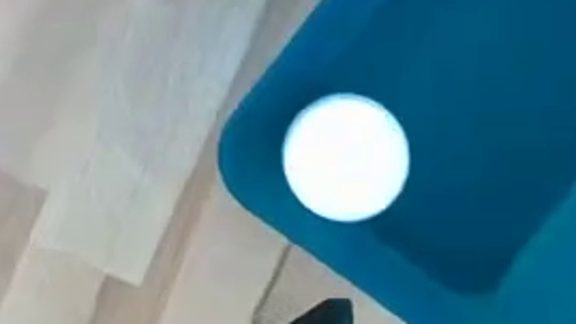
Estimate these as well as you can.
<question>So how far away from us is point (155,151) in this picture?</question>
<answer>28.1cm</answer>
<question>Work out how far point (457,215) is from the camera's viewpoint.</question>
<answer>27.3cm</answer>
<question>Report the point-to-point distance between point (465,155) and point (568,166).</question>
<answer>4.3cm</answer>
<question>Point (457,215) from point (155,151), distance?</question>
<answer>11.9cm</answer>
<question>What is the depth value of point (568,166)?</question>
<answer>26.8cm</answer>
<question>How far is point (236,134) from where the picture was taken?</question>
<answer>27.7cm</answer>
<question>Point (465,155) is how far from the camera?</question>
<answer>27.1cm</answer>
